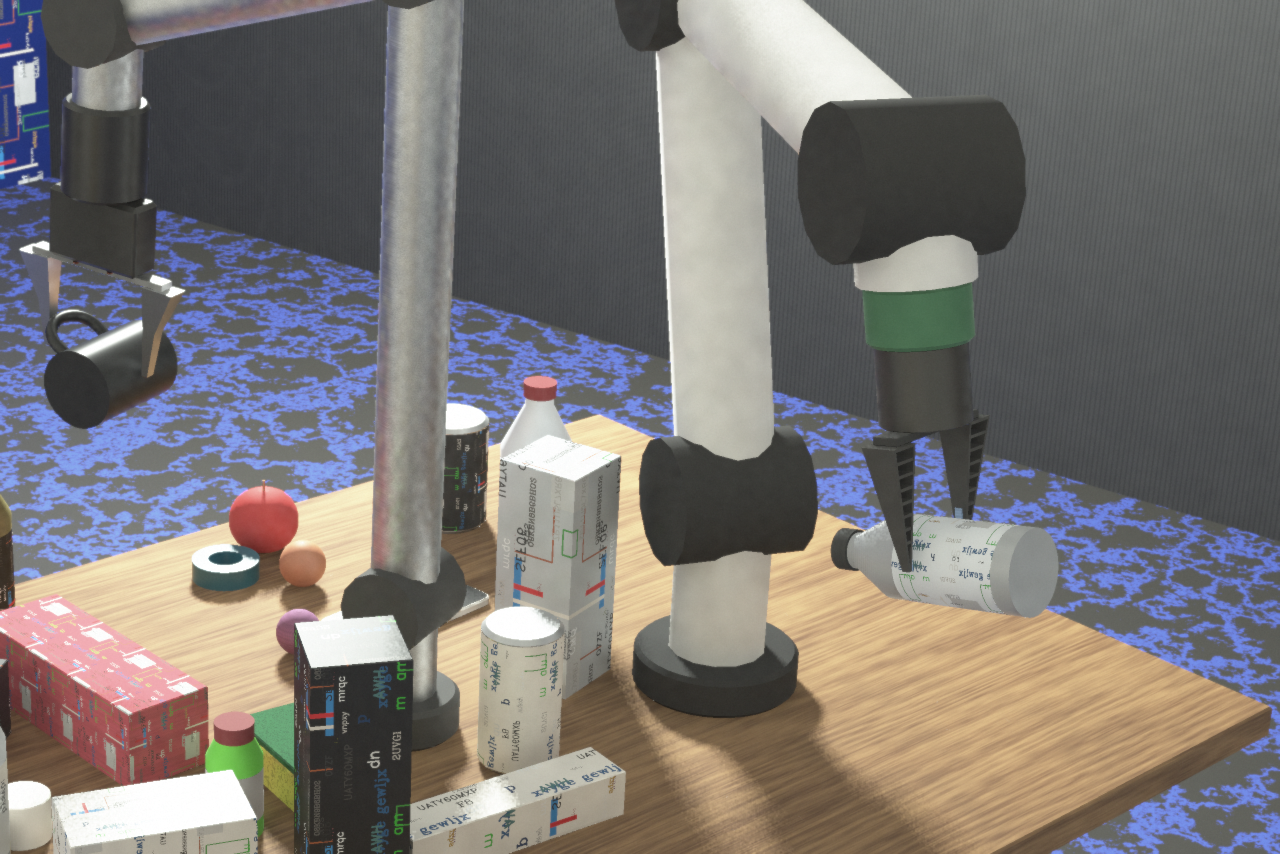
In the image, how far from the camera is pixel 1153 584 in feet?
13.87

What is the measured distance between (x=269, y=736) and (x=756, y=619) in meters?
0.42

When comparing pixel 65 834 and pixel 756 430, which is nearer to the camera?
pixel 65 834

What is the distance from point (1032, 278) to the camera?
459.0 centimetres

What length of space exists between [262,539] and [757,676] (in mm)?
517

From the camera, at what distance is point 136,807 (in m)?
1.71

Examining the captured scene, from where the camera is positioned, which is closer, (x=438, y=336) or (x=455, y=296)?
(x=438, y=336)

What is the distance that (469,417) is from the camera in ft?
7.75

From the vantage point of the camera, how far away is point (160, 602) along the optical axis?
2.20m

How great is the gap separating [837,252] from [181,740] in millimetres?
670

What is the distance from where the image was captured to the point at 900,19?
4.61 m

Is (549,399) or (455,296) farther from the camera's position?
(455,296)

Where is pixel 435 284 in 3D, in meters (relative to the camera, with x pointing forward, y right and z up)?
(1.843, -0.154, 0.108)

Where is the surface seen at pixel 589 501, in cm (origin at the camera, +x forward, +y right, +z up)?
(202.0, -4.2, -6.2)

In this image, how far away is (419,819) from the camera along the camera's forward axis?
70.77 inches

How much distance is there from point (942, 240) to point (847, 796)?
52.7 cm

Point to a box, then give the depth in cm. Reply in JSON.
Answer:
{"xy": [102, 693], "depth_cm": 189.2}

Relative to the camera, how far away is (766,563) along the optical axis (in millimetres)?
2050
